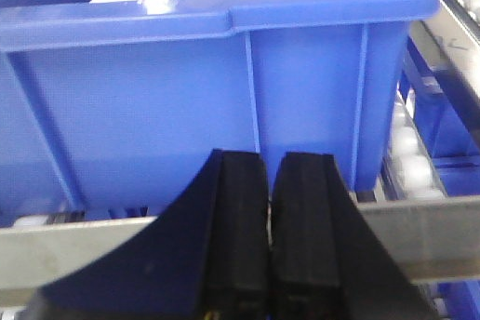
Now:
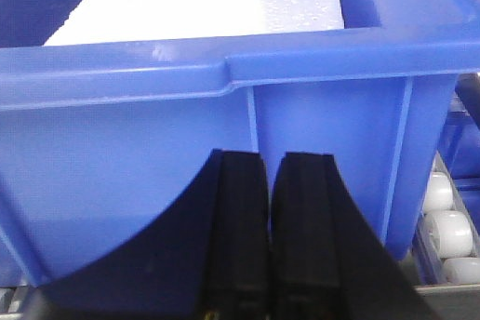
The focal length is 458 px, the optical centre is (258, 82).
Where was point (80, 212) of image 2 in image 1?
[113, 143]
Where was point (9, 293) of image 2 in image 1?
[49, 220]
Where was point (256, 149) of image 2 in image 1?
[252, 87]
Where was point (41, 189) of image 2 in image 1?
[83, 122]
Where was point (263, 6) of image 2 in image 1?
out of view
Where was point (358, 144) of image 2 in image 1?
[332, 85]
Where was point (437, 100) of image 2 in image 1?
[391, 46]
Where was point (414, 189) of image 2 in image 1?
[378, 124]
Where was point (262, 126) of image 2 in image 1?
[257, 68]
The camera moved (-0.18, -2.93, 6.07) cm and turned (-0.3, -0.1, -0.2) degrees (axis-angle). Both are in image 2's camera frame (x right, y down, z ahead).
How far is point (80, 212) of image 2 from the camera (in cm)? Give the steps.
Match in image 1: (113, 143)
Lens distortion: small
Corrected for the turn = (113, 143) rotated by (0.3, 0.1, 0.2) degrees = (114, 140)
Shift in y = 140 - 212 = -72 px
Pixels from centre = 140 - 82 = 58 px
Depth = (focal length · move down - pixels from centre · move ahead) / shift = (458 · (-2.93) - 58 · 6.07) / (-72) = (-1341.94 - 352.06) / (-72) = -1694 / (-72) = 23.5 cm
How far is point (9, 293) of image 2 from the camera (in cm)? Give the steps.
Match in image 1: (49, 220)
Lens distortion: small
Corrected for the turn = (49, 220) rotated by (0.3, 0.1, 0.2) degrees = (50, 217)
Shift in y = 217 - 293 = -76 px
Pixels from centre = 217 - 82 = 135 px
Depth = (focal length · move down - pixels from centre · move ahead) / shift = (458 · (-2.93) - 135 · 6.07) / (-76) = (-1341.94 - 819.45) / (-76) = -2161.39 / (-76) = 28.4 cm
